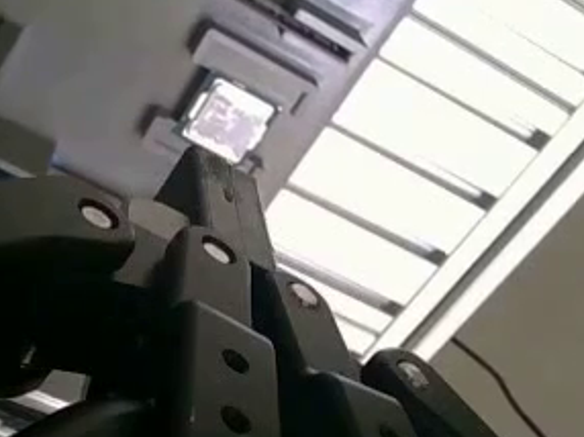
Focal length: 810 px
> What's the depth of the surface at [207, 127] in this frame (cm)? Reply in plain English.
The camera is separated from the surface at [207, 127] by 36.5 cm.
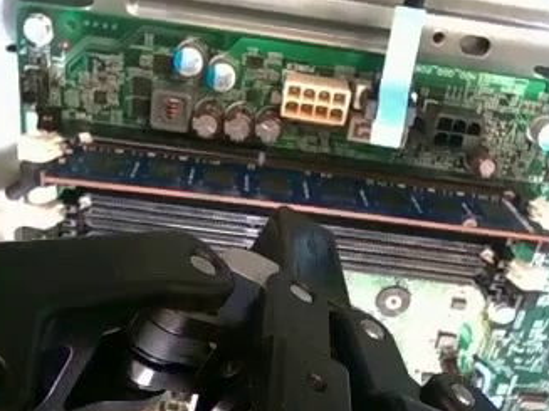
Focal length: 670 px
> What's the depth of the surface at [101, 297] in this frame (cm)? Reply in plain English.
The camera is separated from the surface at [101, 297] by 9.0 cm.
